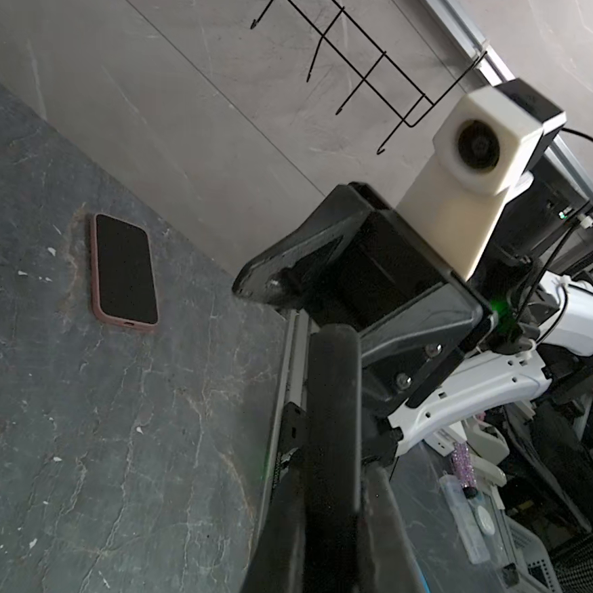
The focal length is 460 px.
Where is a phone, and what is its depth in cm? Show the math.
Pixel: (125, 299)
Edge pixels: (92, 271), (152, 270)
Size in the image = √((152 - 92)² + (271 - 270)²) = 60 px
Actual size ≈ 7.1 cm
Distance from the camera = focal length · actual size / size in the image = 460 · 7.1 / 60 = 54.4 cm
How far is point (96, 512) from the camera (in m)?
0.368
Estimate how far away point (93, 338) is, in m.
0.467
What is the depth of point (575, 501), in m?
1.533
